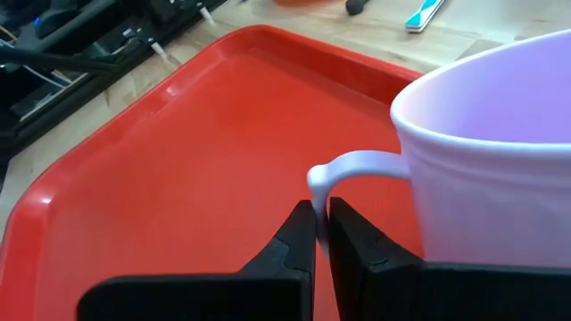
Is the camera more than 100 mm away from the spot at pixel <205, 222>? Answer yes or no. yes
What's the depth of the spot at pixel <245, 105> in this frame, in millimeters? That's 298 mm.
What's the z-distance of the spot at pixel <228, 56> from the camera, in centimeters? 37.7 cm from the camera.
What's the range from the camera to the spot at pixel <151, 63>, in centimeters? It's roughly 50.9 cm from the lens.
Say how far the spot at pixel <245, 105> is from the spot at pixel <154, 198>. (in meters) 0.125 m or so.
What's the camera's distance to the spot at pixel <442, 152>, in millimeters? That's 78 mm.
